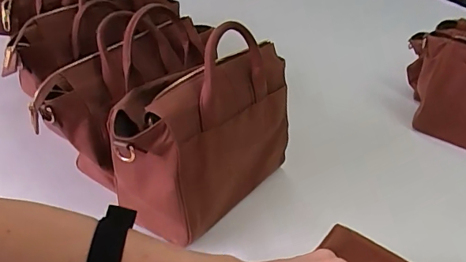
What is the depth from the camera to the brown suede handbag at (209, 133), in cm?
58.7
